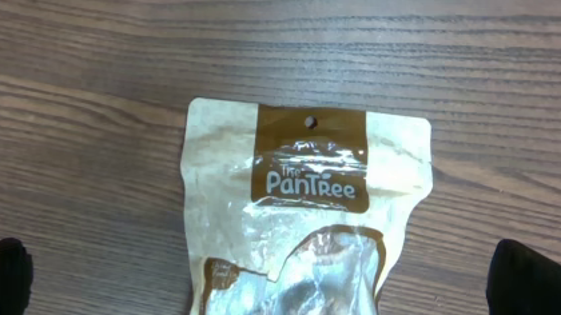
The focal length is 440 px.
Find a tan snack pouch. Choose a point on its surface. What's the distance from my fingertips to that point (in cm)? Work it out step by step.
Where the fingertips would meet: pixel (249, 264), depth ≈ 9.5 cm
Tan snack pouch: pixel (307, 176), depth ≈ 26.0 cm
Forward = object depth - fingertip depth = 26.0 - 9.5 = 16.5 cm
Right of the fingertips ≈ 3.3 cm
Down from the fingertips ≈ 0.6 cm
Straight-line distance = sqrt(forward^2 + right^2 + down^2) = sqrt(16.5^2 + 3.3^2 + 0.6^2) = 16.8 cm
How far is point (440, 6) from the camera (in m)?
0.275
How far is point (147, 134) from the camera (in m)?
0.277
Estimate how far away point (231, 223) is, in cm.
26.4
